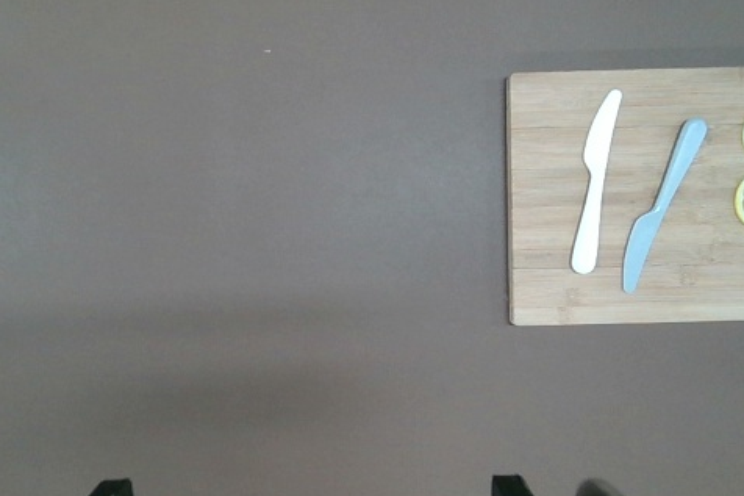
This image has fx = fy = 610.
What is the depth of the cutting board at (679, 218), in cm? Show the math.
Actual size ~ 23.8 cm
Edge pixels: (676, 70), (682, 320)
Size in the image = sqrt((682 - 676)**2 + (320 - 70)**2) = 250 px
Distance = focal length * actual size / size in the image = 610 * 23.8 / 250 = 58.1 cm
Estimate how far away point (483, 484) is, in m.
0.600
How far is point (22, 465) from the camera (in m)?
0.608
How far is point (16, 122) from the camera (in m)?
0.588
